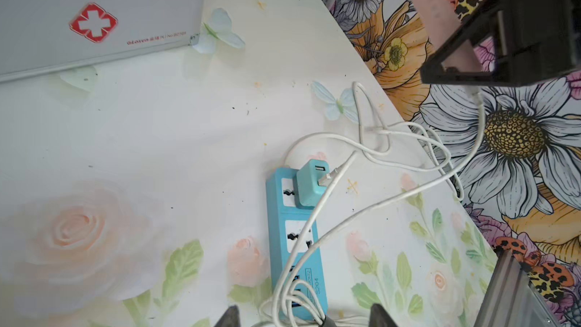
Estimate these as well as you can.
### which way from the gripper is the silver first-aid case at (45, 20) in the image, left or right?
left

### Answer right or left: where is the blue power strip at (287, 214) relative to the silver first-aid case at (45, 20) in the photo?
right

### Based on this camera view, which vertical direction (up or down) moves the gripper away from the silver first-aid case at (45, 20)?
down

